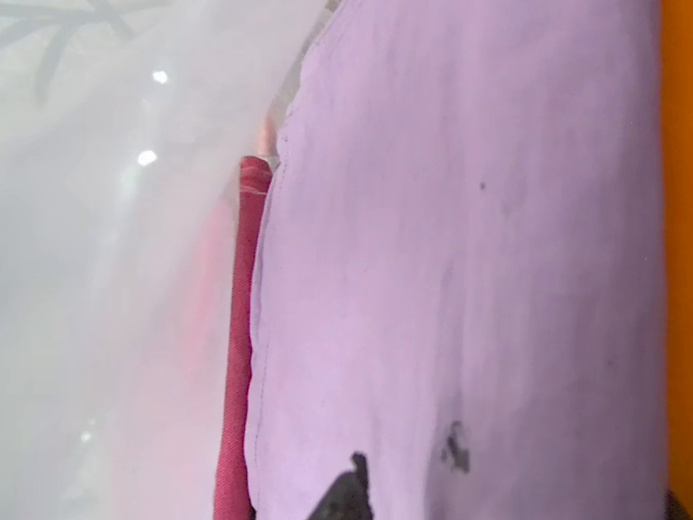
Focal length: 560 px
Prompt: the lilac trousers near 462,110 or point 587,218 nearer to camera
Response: point 587,218

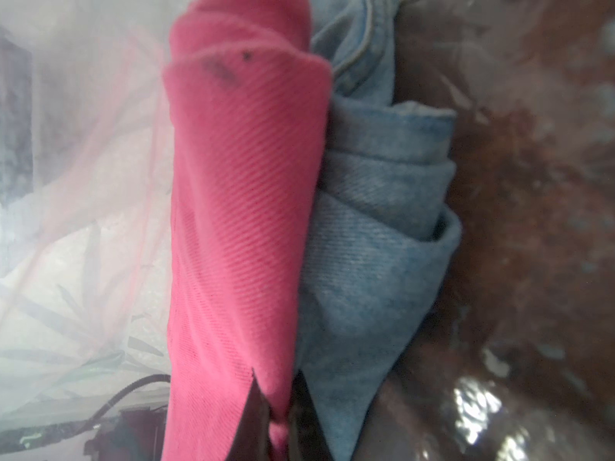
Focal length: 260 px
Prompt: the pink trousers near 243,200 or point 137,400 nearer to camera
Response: the pink trousers near 243,200

